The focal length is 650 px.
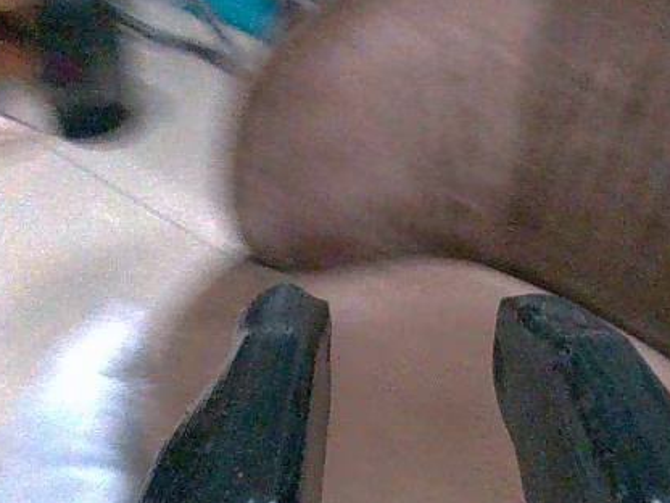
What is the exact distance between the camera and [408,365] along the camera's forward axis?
23.72 inches

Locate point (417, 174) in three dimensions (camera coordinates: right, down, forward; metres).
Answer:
(0.089, -0.080, 0.687)

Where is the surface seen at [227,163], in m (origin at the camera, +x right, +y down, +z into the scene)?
(-0.110, -0.090, 0.680)

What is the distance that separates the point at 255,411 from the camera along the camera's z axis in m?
0.07

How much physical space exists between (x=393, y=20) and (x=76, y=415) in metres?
0.47

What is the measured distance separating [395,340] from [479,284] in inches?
5.71

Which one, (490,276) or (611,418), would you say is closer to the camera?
(611,418)

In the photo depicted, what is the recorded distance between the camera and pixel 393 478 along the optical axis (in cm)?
51.1

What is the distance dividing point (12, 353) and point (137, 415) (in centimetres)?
52.1

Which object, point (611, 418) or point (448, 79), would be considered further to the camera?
point (448, 79)

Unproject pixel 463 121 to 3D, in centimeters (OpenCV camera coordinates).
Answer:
(13.4, -13.4, 67.1)

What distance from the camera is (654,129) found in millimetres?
617

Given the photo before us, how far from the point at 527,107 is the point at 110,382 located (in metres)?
0.50

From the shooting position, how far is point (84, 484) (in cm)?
54.9

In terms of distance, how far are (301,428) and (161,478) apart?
1.5 centimetres

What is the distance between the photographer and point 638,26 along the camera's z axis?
62.1 cm

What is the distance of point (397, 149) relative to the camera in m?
0.67

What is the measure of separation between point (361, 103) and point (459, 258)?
22.6 centimetres

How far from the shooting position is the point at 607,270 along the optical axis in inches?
26.38

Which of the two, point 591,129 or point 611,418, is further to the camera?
point 591,129

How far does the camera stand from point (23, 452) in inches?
23.61
